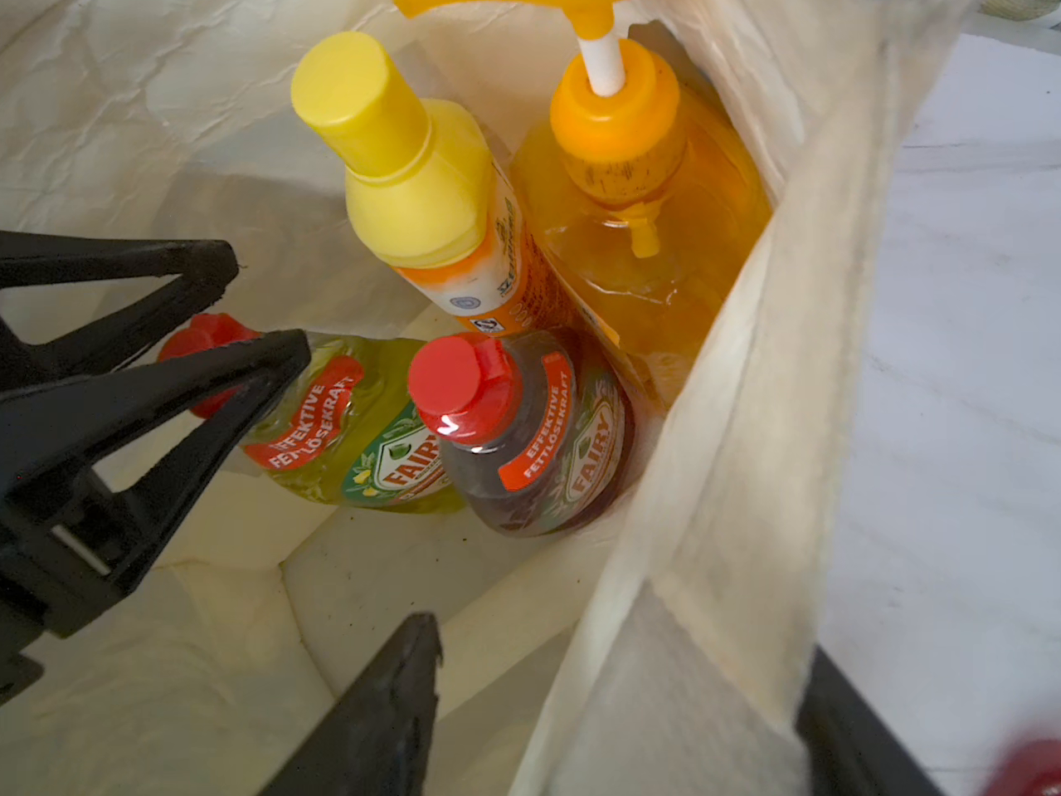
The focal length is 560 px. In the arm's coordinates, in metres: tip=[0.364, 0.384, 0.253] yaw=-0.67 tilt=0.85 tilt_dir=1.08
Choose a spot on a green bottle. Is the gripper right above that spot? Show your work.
Green bottle: at (353, 450)
Going straight down, the gripper lands at: (678, 589)
Offset right in the image ≈ -0.116 m
Offset up in the image ≈ 0.050 m
Image right, in the arm's axes = (cos(yaw), sin(yaw)) = (cos(-0.67), sin(-0.67)) = (0.784, -0.621)
Image up, in the arm's axes = (-sin(yaw), cos(yaw)) = (0.621, 0.784)
Move = offset right · image right + offset up · image up = -0.116 · (0.784, -0.621) + 0.050 · (0.621, 0.784) = (-0.060, 0.111) m
New position = tip + move = (0.364, 0.384) + (-0.060, 0.111) = (0.304, 0.495) m
Distance to move = √((-0.060)² + 0.111²) = 0.126 m
Lined up (within 0.02 m)? 0.126 ≥ 0.02, so no
